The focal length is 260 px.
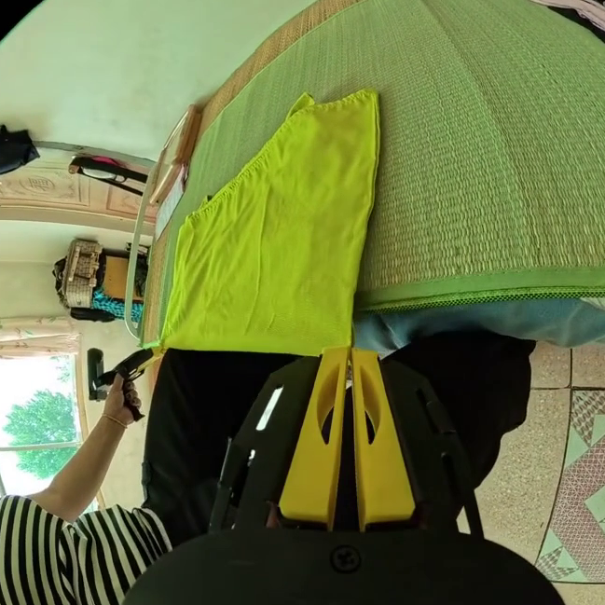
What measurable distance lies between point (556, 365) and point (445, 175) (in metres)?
0.715

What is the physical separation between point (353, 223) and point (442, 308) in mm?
149

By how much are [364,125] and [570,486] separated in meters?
1.064

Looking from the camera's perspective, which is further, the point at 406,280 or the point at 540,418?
the point at 540,418

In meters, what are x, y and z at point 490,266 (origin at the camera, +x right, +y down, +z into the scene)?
(0.156, -0.038, 0.187)

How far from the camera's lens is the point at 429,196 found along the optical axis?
0.819ft

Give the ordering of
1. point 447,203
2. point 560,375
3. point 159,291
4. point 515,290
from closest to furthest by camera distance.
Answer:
point 515,290 < point 447,203 < point 560,375 < point 159,291

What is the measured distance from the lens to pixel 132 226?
8.126ft

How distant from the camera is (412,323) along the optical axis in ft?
0.894

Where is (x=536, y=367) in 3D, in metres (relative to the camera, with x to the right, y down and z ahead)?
(0.691, 0.163, 0.561)

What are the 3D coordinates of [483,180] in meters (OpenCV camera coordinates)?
(0.166, -0.128, 0.205)

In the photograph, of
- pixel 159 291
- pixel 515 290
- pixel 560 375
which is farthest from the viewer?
pixel 159 291

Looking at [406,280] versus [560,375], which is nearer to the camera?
[406,280]

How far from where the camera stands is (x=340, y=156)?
360 millimetres

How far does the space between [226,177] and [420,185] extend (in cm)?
58.7

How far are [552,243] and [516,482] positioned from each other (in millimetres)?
862

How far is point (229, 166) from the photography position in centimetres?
69.3

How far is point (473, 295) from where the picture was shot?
19.7cm

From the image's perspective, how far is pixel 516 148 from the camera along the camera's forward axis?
0.595ft

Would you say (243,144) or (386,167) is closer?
(386,167)

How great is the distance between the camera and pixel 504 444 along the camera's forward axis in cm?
58.0

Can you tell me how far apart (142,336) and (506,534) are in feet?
6.006

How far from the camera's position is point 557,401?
0.489 m
